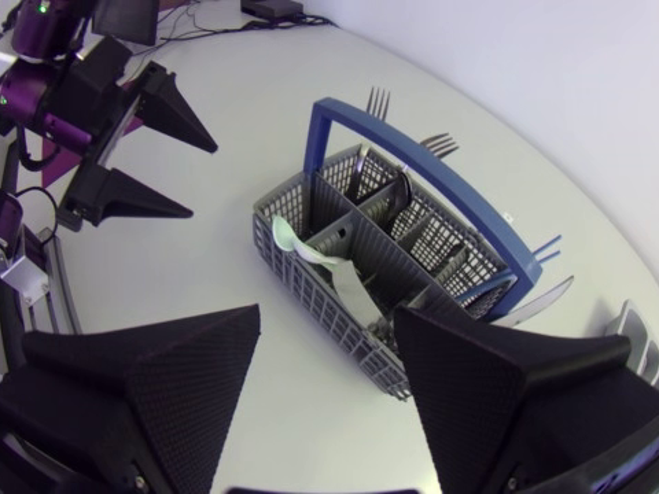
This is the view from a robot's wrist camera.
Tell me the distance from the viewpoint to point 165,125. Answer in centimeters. Approx. 23.5cm
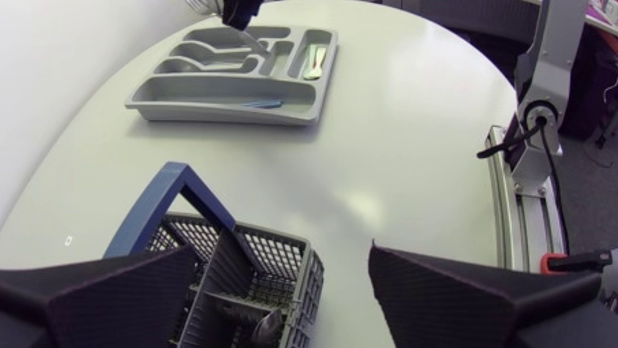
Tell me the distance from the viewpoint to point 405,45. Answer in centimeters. Approx. 60.6cm
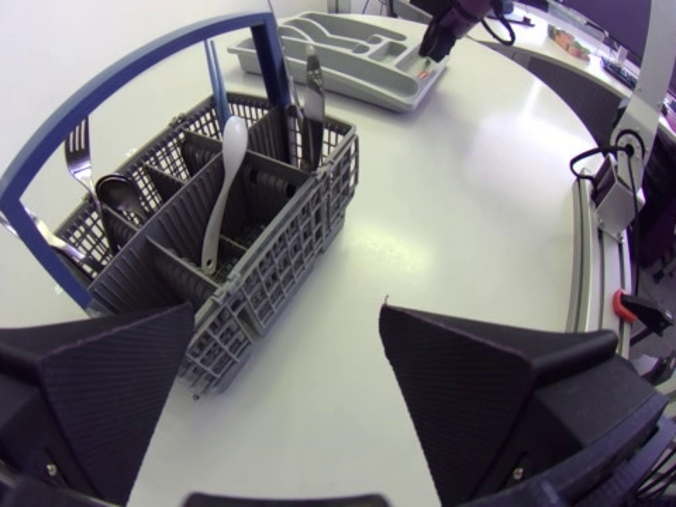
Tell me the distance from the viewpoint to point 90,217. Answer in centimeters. Approx. 19.3cm
